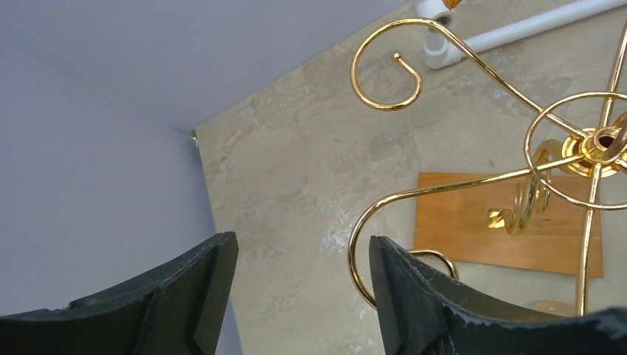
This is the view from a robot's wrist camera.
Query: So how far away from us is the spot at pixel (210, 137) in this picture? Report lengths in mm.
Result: 669 mm
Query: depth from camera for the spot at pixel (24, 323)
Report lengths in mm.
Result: 43 mm
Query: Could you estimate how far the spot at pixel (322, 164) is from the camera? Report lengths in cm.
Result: 55.4 cm
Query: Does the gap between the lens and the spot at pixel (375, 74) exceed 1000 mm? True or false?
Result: false
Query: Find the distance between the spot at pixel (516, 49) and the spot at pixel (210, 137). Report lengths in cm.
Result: 57.1 cm
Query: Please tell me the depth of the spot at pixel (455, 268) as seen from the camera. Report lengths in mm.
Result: 429 mm
